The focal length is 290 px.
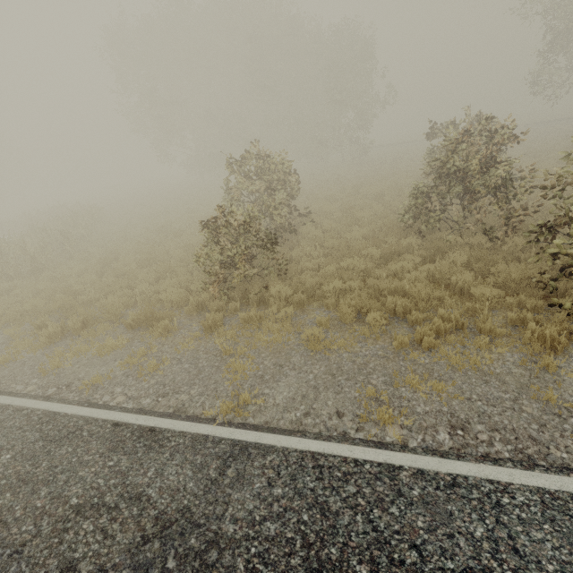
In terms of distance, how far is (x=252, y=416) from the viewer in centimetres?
442

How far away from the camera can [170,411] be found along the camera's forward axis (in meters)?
4.79

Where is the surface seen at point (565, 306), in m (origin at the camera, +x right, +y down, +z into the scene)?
(4.94, 0.36, 5.08)

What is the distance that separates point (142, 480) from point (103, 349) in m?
4.20

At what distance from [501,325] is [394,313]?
75.0 inches

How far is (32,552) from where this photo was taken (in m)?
3.07

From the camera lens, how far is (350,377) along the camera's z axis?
4855mm

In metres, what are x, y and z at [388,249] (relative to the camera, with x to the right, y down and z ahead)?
(2.98, -1.09, 8.41)

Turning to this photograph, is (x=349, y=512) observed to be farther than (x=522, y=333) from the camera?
No

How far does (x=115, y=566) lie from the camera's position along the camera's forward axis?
2.86m

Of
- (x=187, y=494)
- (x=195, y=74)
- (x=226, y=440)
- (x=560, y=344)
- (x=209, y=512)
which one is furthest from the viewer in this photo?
(x=195, y=74)

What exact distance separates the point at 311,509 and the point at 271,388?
2042 millimetres

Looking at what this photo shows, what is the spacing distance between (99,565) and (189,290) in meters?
6.70

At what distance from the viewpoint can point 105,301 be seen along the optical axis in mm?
9109

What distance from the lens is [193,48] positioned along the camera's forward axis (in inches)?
1120

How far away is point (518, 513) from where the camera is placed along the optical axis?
277 cm

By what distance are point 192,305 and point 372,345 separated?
4.70m

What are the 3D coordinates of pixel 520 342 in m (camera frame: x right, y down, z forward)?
(4.00, 0.96, 4.89)

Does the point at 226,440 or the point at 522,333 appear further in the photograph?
the point at 522,333

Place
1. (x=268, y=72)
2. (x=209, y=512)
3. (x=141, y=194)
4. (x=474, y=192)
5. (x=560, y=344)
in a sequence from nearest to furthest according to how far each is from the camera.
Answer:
(x=209, y=512), (x=560, y=344), (x=474, y=192), (x=268, y=72), (x=141, y=194)

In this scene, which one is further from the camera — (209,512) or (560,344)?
(560,344)

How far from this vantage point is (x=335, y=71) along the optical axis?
2506 centimetres
